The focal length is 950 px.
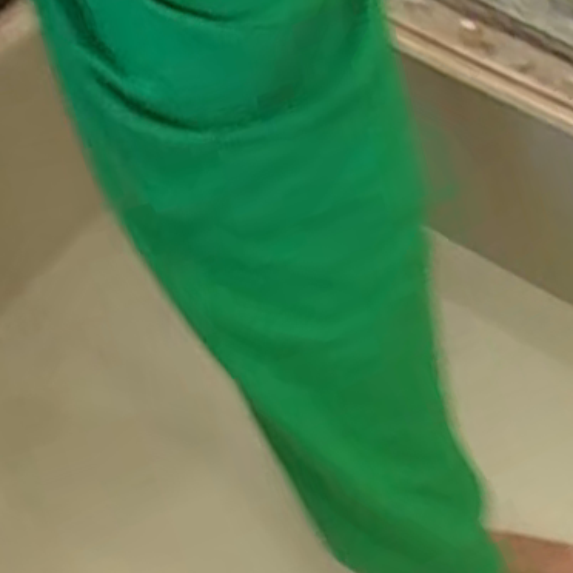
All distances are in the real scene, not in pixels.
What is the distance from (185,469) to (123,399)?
0.057m

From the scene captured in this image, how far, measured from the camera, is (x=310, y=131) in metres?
0.324

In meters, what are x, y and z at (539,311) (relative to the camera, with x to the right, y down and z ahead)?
(0.164, 0.016, 0.605)

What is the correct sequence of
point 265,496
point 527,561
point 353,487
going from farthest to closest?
1. point 265,496
2. point 527,561
3. point 353,487

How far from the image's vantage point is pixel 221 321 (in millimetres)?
361

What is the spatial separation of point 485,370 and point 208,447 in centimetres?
18.0

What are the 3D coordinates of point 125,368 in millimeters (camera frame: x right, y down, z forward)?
(-95, 50, 585)

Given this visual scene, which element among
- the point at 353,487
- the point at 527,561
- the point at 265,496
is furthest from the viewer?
the point at 265,496

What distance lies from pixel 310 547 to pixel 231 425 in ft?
0.282

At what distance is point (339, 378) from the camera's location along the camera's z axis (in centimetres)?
37.4

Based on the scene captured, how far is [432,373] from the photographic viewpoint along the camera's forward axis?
1.314 feet

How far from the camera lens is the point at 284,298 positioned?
0.353m

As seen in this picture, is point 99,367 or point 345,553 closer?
point 345,553

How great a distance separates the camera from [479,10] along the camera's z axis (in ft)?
2.715

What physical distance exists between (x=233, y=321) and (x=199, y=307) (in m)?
0.013

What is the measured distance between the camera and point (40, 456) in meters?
0.573

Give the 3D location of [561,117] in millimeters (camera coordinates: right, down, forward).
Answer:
(142, -87, 488)

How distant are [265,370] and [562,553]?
0.220 meters

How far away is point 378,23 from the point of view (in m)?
0.326

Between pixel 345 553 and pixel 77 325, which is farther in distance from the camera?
pixel 77 325

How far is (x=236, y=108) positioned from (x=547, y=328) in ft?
1.167

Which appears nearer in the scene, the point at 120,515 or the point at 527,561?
the point at 527,561

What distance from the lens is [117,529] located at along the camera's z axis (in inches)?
21.86
